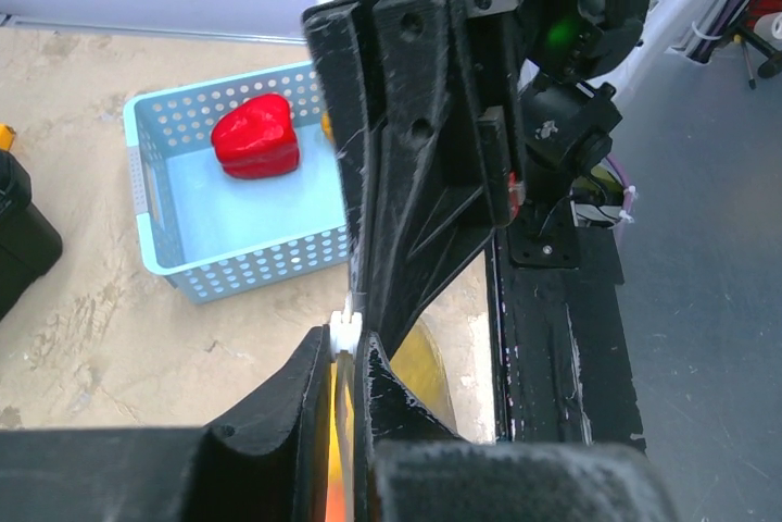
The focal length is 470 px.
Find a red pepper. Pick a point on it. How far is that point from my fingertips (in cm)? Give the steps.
Where the fingertips would meet: pixel (346, 340), depth ≈ 14.8 cm
Red pepper: pixel (253, 136), depth ≈ 47.4 cm
Ahead = object depth − fingertip depth = 47.4 − 14.8 = 32.6 cm
Right of the fingertips ≈ -11.0 cm
Down from the fingertips ≈ -15.2 cm
Distance = √(ahead² + right² + down²) = √(32.6² + (-11.0)² + (-15.2)²) = 37.6 cm
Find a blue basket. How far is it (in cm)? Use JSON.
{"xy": [237, 234], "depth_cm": 48.2}
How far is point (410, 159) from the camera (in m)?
0.159
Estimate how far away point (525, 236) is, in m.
0.481
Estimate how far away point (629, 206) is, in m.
0.506
